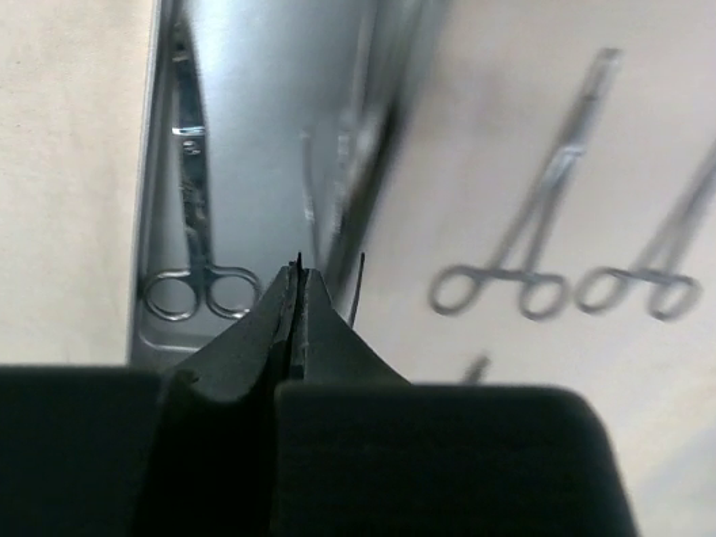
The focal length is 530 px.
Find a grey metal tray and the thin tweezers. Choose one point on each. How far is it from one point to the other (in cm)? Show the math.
Grey metal tray: at (256, 49), depth ≈ 19.3 cm
Thin tweezers: at (358, 292), depth ≈ 25.7 cm
Offset across the image ≈ 10.6 cm
Depth offset = 25.7 − 19.3 = 6.4 cm
Total distance = √(offset across the image² + depth offset²) = √(10.6² + 6.4²) = 12.4 cm
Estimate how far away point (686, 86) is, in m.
0.223
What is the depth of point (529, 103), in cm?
21.7
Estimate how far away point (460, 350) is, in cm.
28.8
